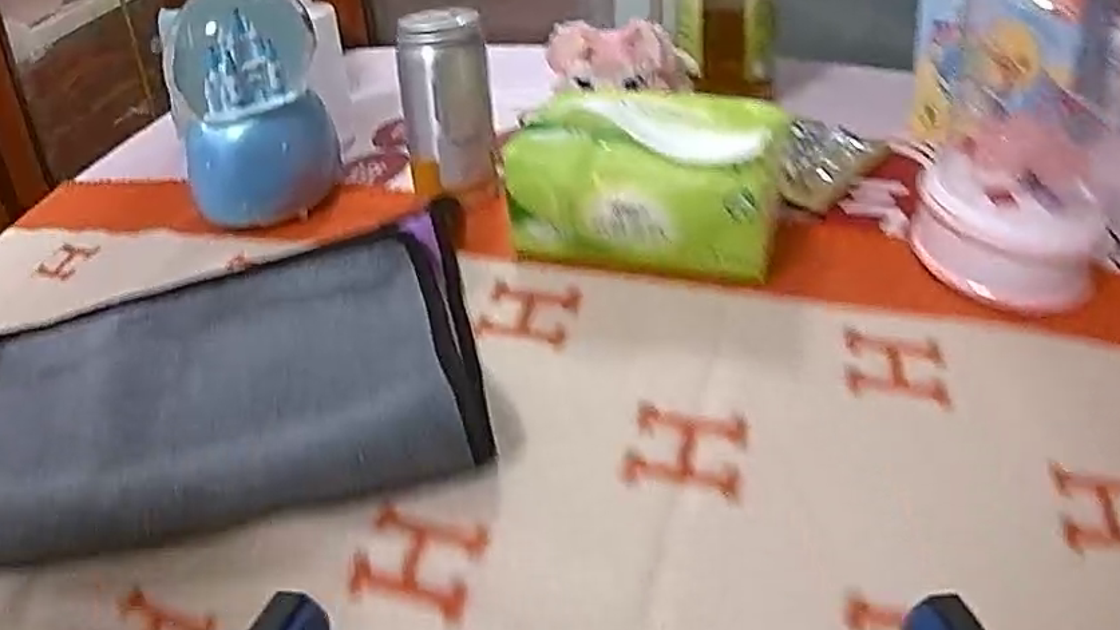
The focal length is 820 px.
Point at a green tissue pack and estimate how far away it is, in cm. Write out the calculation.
Location: (616, 178)
Opposite edges: (503, 162), (778, 194)
Size in the image = sqrt((778 - 503)**2 + (194 - 162)**2) = 277 px
Real size ~ 13.7 cm
Distance = focal length * real size / size in the image = 820 * 13.7 / 277 = 40.6 cm
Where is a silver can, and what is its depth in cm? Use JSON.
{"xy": [446, 87], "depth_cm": 43.5}
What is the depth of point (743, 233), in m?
0.383
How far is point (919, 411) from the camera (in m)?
0.332
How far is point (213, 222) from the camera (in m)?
0.488
